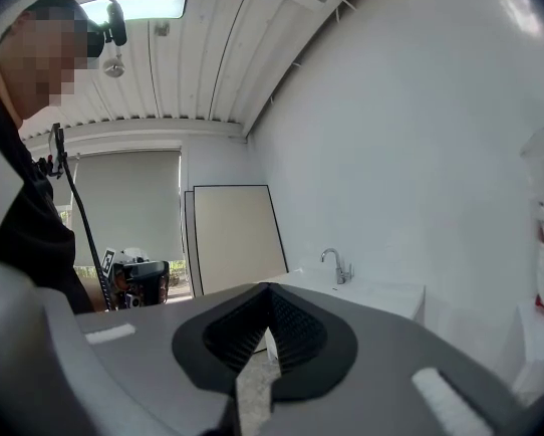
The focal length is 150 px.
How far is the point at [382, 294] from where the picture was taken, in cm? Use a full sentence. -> Measured from the camera, the point at [382, 294] is 67.3 cm away.
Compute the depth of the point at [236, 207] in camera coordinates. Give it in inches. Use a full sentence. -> The camera is separated from the point at [236, 207] by 66.8 in.
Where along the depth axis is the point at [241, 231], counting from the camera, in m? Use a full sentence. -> Relative to the camera, the point at [241, 231] sits at a depth of 1.630 m.
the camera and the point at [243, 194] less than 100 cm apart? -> No.
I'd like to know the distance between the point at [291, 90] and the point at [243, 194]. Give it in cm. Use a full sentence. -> Measured point to point, the point at [291, 90] and the point at [243, 194] are 128.3 cm apart.
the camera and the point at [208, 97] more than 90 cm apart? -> Yes.
